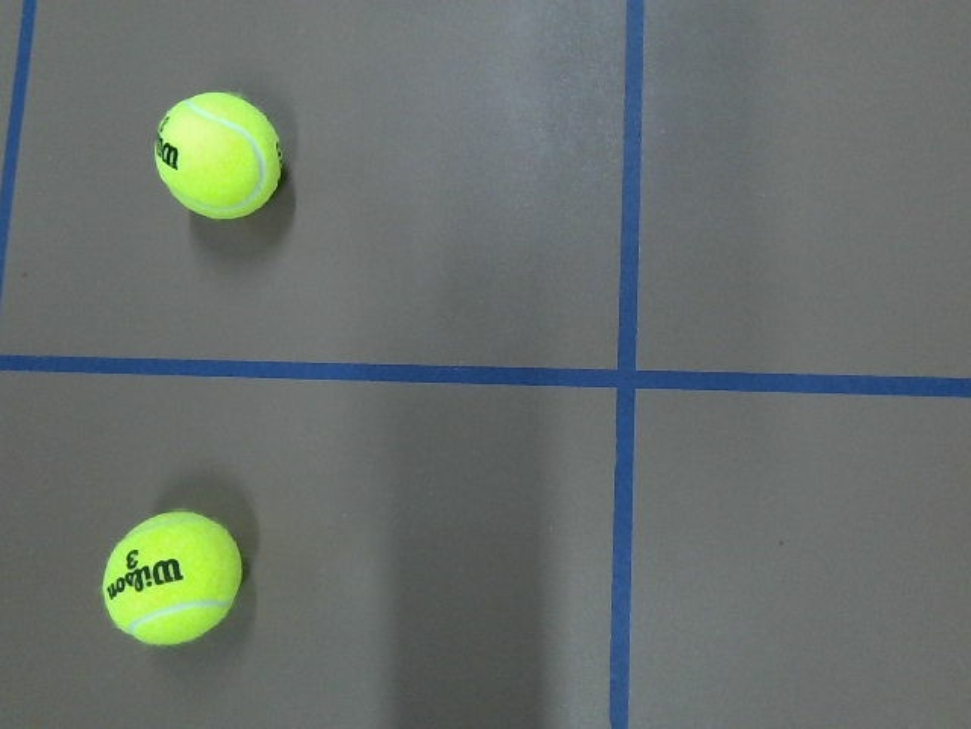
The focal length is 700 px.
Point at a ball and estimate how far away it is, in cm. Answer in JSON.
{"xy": [173, 573], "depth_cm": 35.2}
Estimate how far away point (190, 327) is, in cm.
43.0
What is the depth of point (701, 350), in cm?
38.5
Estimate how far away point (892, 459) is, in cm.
36.7
